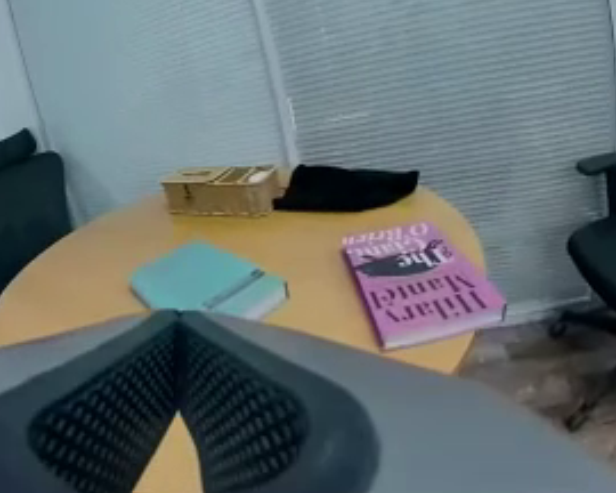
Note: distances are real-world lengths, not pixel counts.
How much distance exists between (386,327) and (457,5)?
2.909 feet

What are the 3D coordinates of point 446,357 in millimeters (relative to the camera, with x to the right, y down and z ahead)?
(154, 125, 408)

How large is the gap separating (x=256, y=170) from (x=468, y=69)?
0.673 m

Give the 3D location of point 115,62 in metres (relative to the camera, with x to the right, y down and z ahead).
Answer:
(-0.648, -0.618, 0.944)

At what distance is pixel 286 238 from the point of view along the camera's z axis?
2.342 ft

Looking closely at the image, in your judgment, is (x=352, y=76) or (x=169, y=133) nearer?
(x=352, y=76)

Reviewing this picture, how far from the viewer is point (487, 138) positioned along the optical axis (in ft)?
3.355

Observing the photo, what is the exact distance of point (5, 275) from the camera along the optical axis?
3.495ft

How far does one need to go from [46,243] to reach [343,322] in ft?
4.079

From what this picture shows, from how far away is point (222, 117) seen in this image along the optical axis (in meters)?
1.038

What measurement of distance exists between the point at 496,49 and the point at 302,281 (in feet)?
2.810

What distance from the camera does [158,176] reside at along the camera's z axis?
117.5cm

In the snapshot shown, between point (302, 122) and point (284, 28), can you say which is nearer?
point (284, 28)

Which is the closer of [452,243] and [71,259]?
[452,243]

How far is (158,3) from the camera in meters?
0.833

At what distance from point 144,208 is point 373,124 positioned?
728 mm

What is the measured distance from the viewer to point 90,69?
0.960m

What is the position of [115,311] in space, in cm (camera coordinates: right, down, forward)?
(-31.4, 12.7, 54.3)

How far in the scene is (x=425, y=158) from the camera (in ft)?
3.518

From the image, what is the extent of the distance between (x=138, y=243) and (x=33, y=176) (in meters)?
0.777

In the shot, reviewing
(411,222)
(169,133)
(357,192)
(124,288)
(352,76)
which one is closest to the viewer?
(124,288)

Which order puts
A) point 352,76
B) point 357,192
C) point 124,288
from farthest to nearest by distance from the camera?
point 352,76, point 357,192, point 124,288

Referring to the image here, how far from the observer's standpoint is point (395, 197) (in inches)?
30.47
